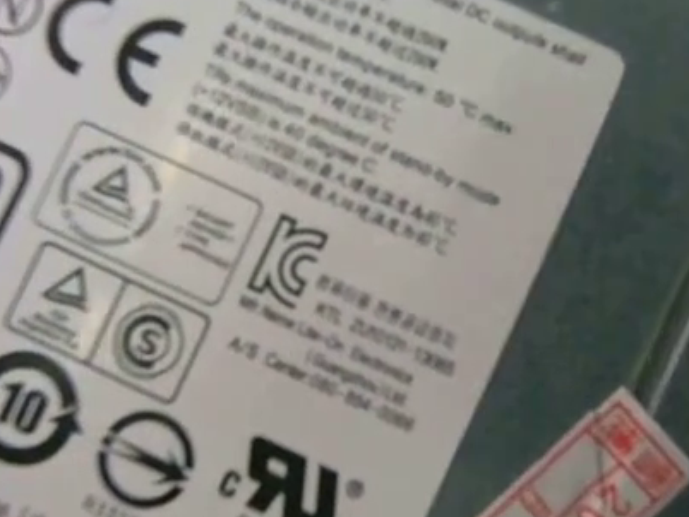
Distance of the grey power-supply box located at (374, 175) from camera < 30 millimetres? nope
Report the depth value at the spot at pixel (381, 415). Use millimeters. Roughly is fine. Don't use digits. forty-one millimetres
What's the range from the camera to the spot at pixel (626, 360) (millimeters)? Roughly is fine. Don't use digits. forty millimetres
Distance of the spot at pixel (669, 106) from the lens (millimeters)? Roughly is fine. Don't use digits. forty millimetres
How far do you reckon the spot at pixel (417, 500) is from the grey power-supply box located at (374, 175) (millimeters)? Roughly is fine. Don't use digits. twenty millimetres
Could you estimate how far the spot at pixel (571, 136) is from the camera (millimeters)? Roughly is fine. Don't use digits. forty-one millimetres
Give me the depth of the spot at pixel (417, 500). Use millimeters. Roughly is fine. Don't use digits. forty-one millimetres
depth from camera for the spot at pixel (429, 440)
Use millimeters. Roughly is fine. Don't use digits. forty-one millimetres
